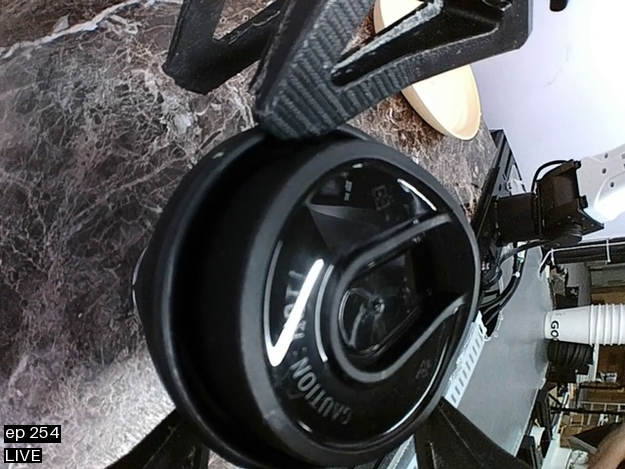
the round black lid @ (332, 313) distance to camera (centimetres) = 6
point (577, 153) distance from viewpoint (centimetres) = 44
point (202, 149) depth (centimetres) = 17
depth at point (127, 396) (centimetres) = 14
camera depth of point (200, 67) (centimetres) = 9
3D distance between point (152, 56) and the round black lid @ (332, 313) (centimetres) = 18
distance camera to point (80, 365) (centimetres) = 12
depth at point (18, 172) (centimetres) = 11
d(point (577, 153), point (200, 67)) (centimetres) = 63
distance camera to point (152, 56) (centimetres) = 16
